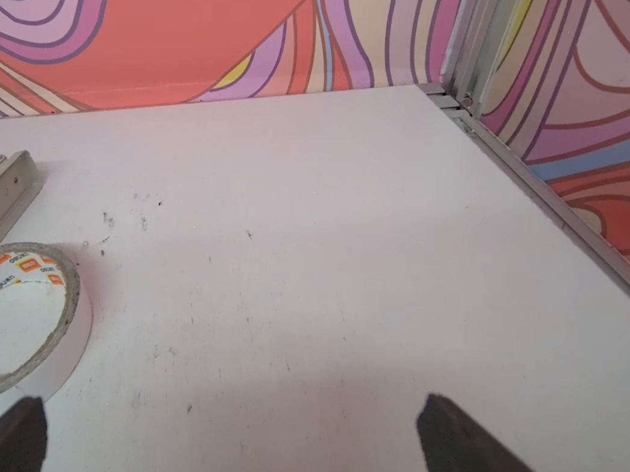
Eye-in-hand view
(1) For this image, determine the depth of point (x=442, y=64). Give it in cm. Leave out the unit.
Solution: 47.4
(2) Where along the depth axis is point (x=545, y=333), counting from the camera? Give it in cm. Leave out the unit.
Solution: 24.8
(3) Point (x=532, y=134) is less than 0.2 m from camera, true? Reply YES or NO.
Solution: NO
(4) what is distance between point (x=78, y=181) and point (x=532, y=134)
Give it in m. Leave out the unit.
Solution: 0.411
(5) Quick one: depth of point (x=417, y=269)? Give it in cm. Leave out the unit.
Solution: 26.7
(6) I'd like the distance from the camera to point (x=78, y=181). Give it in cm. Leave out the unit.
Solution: 28.6
